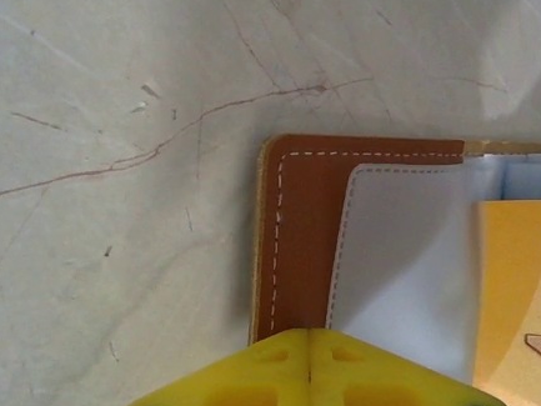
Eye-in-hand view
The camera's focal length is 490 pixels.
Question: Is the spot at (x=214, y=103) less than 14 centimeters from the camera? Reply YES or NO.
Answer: YES

